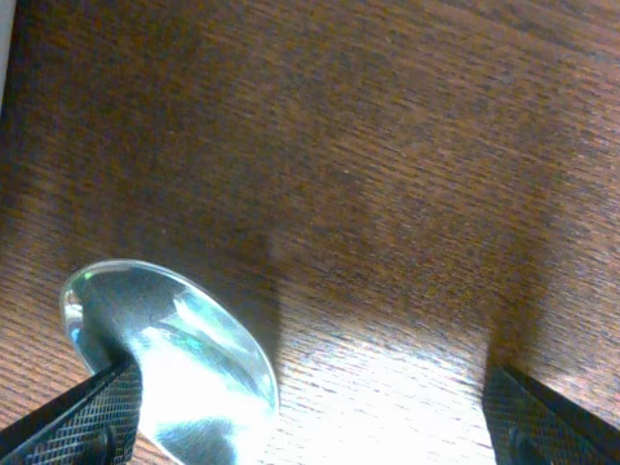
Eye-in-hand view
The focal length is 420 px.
Measured in 3D, the distance from pixel 247,264 to pixel 353,274 is 25 mm.
The photo places pixel 217,355 at a depth of 97 mm.
Measured in 3D, the distance from pixel 296,101 to pixel 295,122 is 4 mm.
The camera sees pixel 247,264 at a depth of 99 mm.
The distance from the camera to pixel 341,434 comes out to 105 mm.
